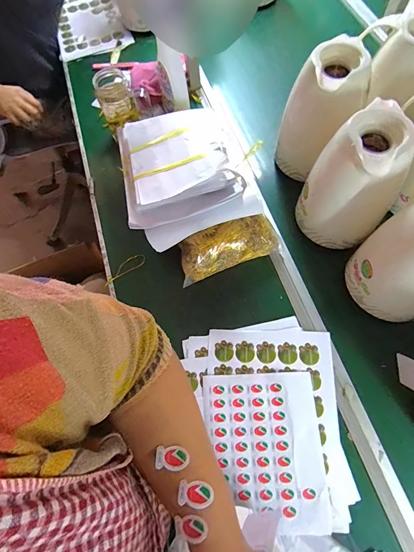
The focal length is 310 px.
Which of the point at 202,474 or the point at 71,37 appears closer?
the point at 202,474

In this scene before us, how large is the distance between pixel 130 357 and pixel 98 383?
50mm

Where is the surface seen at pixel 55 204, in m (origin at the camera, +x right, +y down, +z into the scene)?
(-0.794, -0.377, 1.644)

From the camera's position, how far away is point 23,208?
1.639 m

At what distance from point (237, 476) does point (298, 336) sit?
0.826 ft

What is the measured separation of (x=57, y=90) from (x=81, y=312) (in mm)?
1141

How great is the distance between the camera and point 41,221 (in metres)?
1.670

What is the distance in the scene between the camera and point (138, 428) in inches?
11.49

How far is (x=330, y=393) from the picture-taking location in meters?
0.538

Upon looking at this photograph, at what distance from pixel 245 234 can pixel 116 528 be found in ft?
1.542

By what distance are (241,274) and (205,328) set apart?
13.1cm

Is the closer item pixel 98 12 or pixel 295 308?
pixel 295 308

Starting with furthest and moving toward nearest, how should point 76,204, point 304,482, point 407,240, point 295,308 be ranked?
point 76,204 > point 295,308 > point 304,482 > point 407,240

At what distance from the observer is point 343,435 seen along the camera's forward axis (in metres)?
0.512

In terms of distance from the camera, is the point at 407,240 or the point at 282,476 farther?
the point at 282,476

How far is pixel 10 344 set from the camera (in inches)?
6.30

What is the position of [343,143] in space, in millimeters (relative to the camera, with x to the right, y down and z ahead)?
(214, -208, 492)

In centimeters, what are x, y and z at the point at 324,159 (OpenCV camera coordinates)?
(19.8, -19.7, 53.1)

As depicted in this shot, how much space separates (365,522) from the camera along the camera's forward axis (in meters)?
0.470

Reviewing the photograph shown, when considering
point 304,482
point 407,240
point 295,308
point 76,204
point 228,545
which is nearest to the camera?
point 228,545

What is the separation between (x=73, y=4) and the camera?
3.520 ft

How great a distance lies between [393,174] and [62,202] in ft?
5.169

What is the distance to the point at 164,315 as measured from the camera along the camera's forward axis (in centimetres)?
62.0
